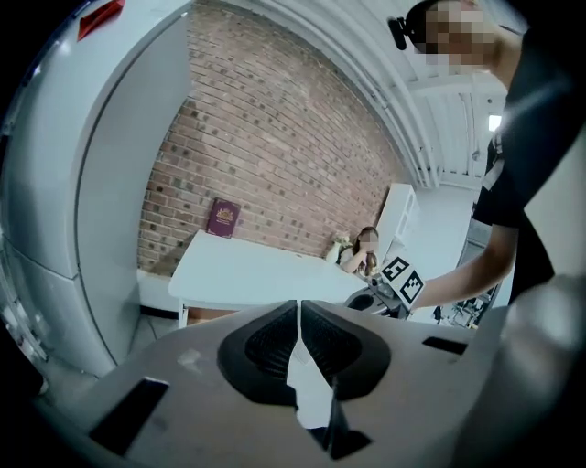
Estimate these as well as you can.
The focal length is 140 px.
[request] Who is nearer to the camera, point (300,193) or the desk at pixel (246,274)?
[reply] desk at pixel (246,274)
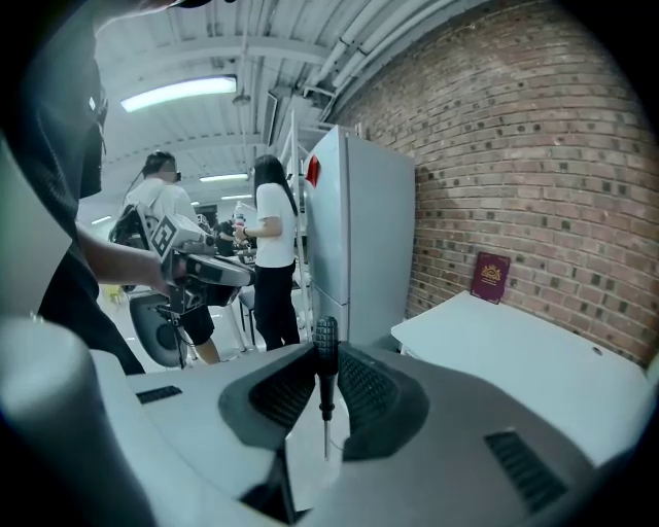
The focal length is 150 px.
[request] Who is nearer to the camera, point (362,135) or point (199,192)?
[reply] point (362,135)
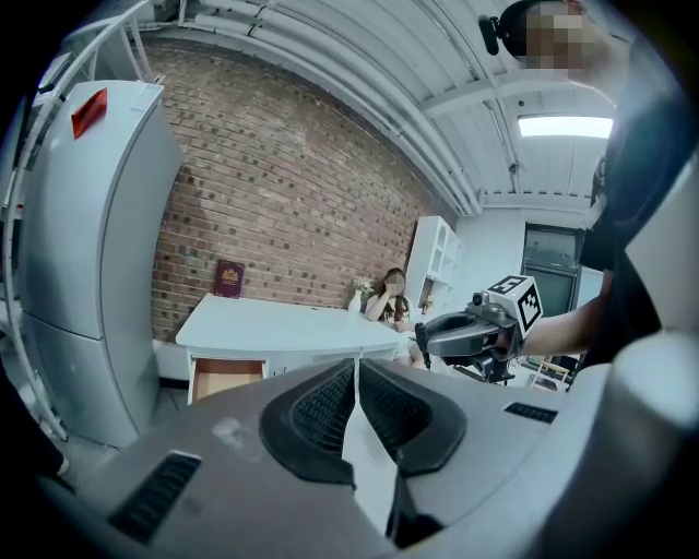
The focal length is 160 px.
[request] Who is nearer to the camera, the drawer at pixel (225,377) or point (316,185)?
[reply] drawer at pixel (225,377)
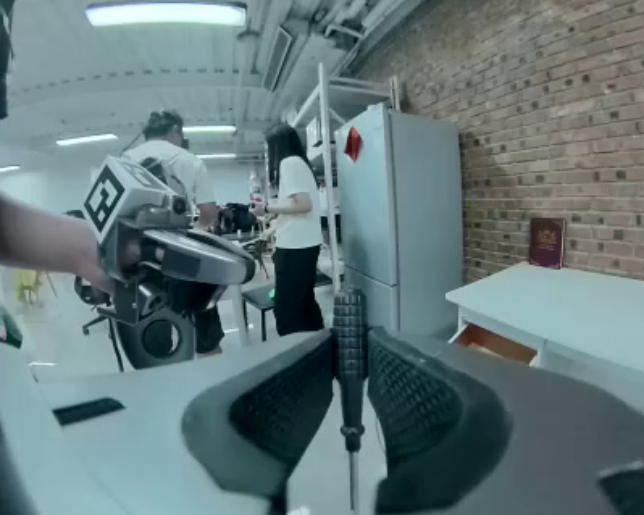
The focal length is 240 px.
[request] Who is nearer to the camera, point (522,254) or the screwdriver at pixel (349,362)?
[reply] screwdriver at pixel (349,362)
